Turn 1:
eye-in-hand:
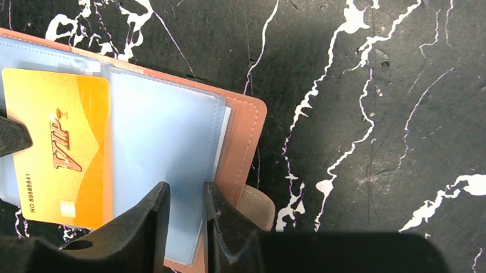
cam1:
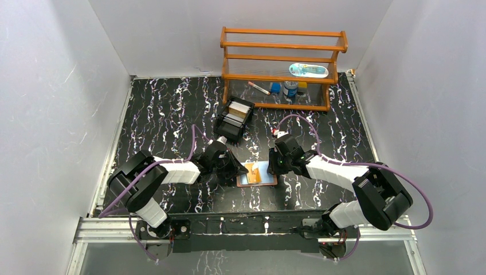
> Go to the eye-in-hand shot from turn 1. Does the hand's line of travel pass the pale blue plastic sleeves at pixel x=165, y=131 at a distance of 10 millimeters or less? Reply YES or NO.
NO
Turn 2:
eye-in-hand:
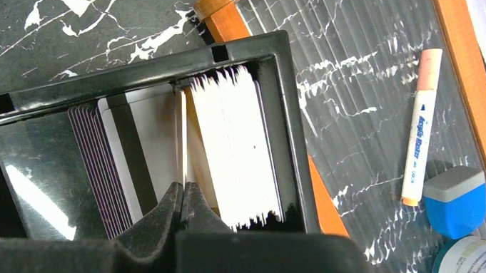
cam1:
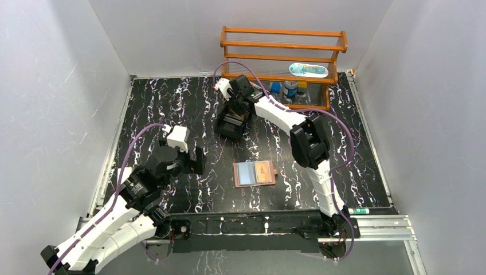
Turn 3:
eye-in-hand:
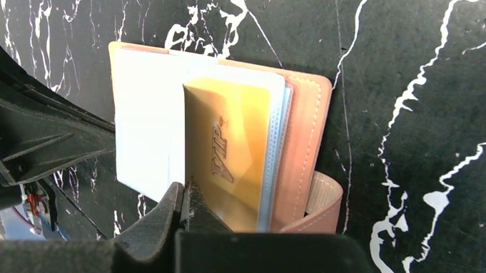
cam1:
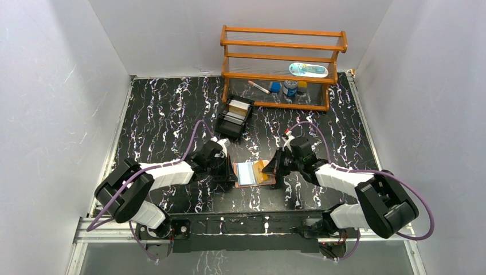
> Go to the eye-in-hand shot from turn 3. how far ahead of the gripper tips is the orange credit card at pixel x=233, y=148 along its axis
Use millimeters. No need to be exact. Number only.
14
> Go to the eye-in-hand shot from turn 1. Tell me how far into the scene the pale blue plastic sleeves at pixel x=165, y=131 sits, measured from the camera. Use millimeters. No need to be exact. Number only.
146
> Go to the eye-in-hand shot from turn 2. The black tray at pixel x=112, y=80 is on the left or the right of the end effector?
left
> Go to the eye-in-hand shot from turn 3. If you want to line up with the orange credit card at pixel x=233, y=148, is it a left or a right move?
right
